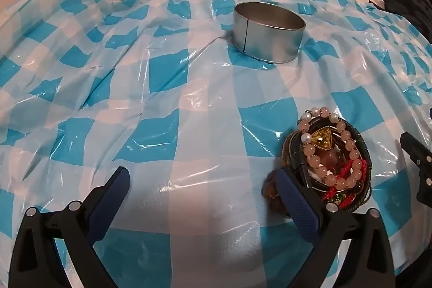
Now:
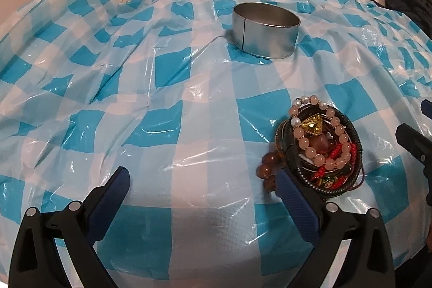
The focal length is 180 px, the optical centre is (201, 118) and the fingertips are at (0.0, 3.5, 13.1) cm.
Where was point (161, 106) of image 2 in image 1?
[155, 114]
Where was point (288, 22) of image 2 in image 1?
[292, 25]
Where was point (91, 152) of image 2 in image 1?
[80, 165]
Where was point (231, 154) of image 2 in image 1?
[234, 173]
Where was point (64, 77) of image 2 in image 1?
[53, 81]
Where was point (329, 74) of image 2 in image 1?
[335, 81]
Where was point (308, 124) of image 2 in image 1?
[317, 138]
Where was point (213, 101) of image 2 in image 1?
[213, 110]
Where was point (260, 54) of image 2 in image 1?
[263, 57]
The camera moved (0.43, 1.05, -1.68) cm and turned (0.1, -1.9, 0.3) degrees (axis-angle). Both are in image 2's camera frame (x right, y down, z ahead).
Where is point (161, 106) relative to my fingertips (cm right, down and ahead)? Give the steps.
In image 1: (155, 114)
Lens distortion: small
With the camera's turn undone = (155, 114) rotated by (-0.1, 1.9, -0.3) degrees = (161, 115)
Shift in y = 115 - 106 = 9 px, too small to triangulate
Estimated depth ~ 19.5 cm
Right of the camera = (x - centre x) * depth / focal length = (161 - 201) * 19.5 / 180 = -4.3 cm
Down from the camera = (y - centre y) * depth / focal length = (106 - 118) * 19.5 / 180 = -1.3 cm
From the fingertips = (right, down, depth) - fingertips = (-4.3, -1.3, 19.5) - (0.0, 3.5, 13.1) = (-4.3, -4.8, 6.4) cm
Would the fingertips close on that exact spot? no
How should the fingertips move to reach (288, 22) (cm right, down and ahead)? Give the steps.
In image 1: (292, 25)
Lens distortion: significant, but it mostly cancels in the depth
With the camera's turn undone = (292, 25) rotated by (-0.1, 1.9, -0.3) degrees = (299, 23)
Shift in x = 299 - 288 = 11 px
Pixels from centre = 299 - 201 = 98 px
Depth = (focal length * move right - pixels from centre * move ahead) / shift = (180 * 0.43 - 98 * (-1.68)) / 11 = (77.4 - (-164.64)) / 11 = 242.04 / 11 = 22.0 cm
Right of the camera ~ 13.1 cm
Down from the camera ~ -14.5 cm
From the fingertips = (right, down, depth) - fingertips = (13.1, -14.5, 22.0) - (0.0, 3.5, 13.1) = (13.1, -18.0, 8.9) cm
Would the fingertips close on that exact spot? no
